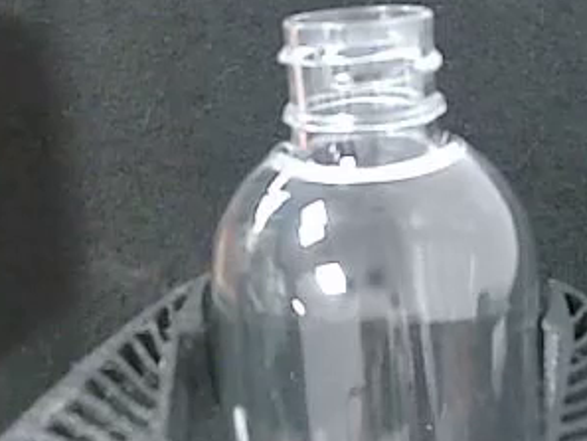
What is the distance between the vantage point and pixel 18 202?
275 mm

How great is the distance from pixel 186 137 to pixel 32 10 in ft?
0.265

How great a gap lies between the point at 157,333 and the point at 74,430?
19 millimetres

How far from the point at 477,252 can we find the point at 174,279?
0.524ft

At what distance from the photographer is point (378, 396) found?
0.352 feet

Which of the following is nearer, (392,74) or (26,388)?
(392,74)

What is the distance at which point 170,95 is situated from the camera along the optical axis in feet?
0.941

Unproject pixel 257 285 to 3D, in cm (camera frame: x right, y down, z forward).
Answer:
(-0.4, 0.8, 11.1)

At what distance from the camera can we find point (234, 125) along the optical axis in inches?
10.97

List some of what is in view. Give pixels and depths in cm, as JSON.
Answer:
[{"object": "uncapped bottle", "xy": [358, 184], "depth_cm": 10.8}]

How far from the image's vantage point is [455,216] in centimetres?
10.7

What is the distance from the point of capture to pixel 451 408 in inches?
4.24

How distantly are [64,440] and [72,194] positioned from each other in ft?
0.596

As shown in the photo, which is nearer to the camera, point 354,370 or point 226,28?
point 354,370

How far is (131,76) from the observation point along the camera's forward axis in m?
0.293

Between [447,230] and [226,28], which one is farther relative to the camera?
[226,28]

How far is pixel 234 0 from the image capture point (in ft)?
0.993

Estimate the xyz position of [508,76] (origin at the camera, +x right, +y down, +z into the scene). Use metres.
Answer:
(0.067, -0.045, 0.274)
